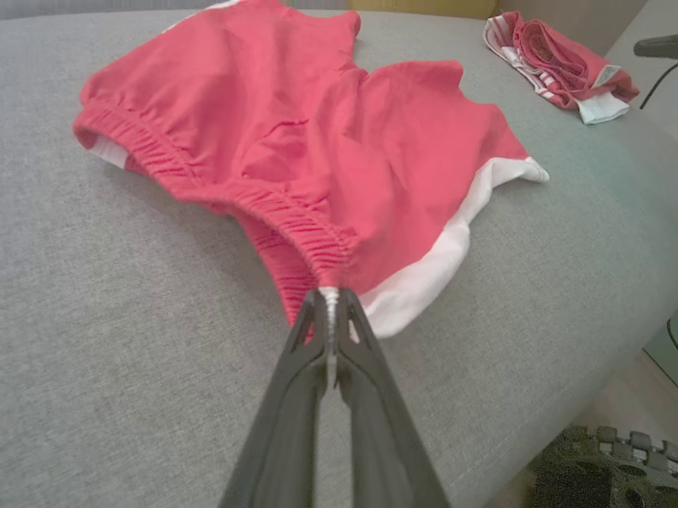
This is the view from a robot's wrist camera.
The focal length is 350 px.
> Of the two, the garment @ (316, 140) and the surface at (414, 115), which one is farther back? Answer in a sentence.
The surface at (414, 115), it's more distant.
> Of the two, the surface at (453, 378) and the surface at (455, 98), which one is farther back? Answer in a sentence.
The surface at (455, 98), it's more distant.
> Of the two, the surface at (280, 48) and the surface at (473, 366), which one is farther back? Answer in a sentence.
The surface at (280, 48), it's more distant.
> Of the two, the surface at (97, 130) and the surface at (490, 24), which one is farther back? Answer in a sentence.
The surface at (490, 24), it's more distant.
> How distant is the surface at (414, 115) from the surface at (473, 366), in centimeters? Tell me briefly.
20.0 cm or so.
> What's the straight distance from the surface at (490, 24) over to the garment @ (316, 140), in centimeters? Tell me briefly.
Somewhere around 37.7 cm.
